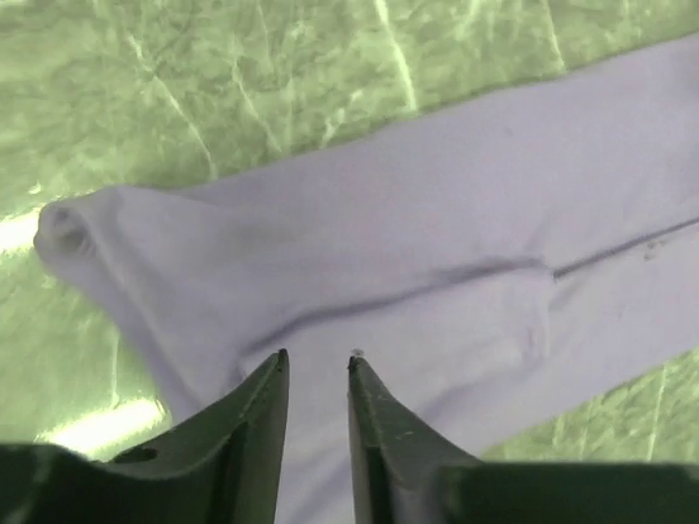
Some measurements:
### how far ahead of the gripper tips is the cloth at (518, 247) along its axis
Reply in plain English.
16.1 cm forward.

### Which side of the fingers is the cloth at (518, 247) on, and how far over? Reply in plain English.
12.4 cm to the right, roughly.

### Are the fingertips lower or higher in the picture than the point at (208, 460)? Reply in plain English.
In the picture, the fingertips appear higher than the point at (208, 460).

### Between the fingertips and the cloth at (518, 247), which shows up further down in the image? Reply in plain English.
In the image, the fingertips appear further down.

